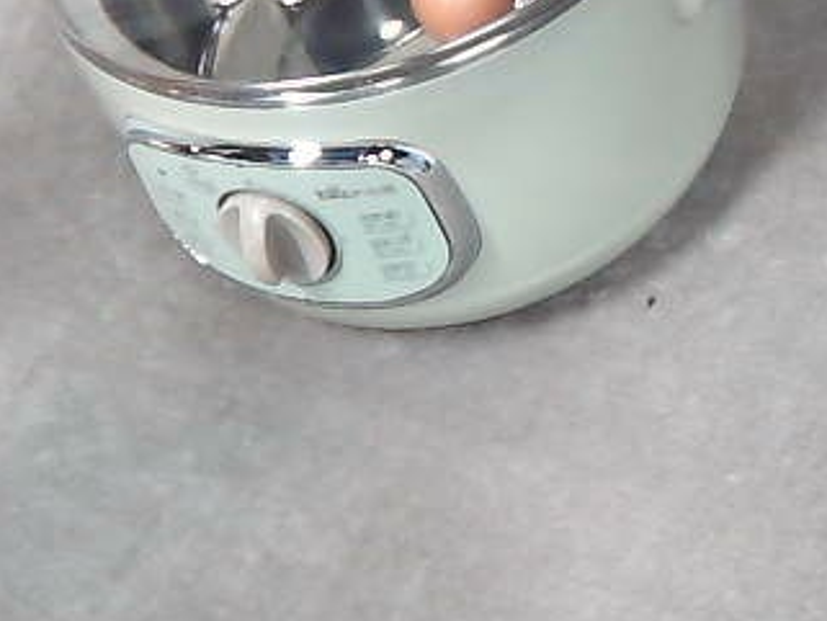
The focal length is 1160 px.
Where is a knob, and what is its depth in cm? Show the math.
Location: (282, 243)
Edges: (231, 194), (319, 281)
Size in pixels = √((319 - 231)² + (281 - 194)²) = 124 px
True size ≈ 3.9 cm
Depth = focal length · true size / size in pixels = 1160 · 3.9 / 124 = 36.5 cm
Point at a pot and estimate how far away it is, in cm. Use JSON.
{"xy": [380, 176], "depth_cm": 35.6}
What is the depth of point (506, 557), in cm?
41.0
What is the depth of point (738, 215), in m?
0.458
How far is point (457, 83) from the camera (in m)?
0.342
